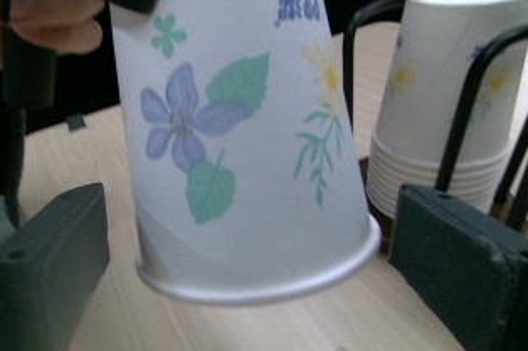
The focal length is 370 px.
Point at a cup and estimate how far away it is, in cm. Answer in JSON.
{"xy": [258, 227], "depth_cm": 8.2}
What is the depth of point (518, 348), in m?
0.07
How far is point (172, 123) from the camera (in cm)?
8.2
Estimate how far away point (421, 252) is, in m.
0.09
